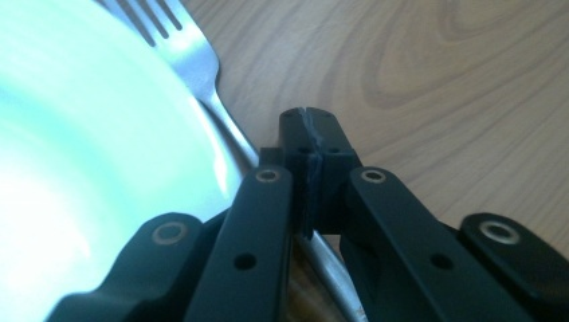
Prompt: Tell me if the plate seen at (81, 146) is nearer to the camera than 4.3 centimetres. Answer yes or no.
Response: No.

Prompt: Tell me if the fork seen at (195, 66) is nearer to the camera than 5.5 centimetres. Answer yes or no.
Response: No.

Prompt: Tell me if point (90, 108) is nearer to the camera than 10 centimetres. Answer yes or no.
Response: Yes.

